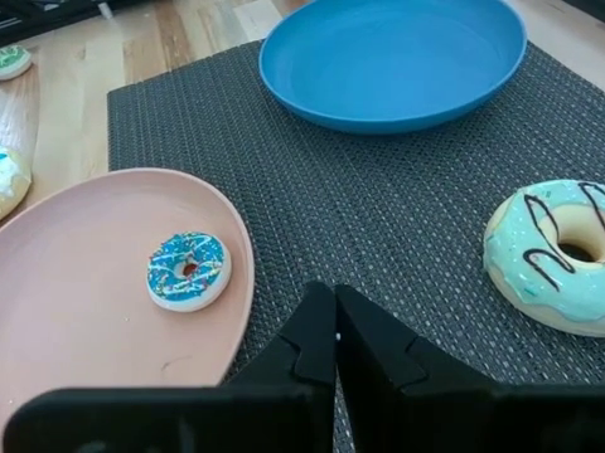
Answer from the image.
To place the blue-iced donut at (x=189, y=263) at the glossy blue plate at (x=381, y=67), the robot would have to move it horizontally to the right in the image.
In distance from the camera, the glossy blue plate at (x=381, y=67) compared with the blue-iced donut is farther.
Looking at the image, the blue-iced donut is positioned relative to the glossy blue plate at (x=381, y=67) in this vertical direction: down.
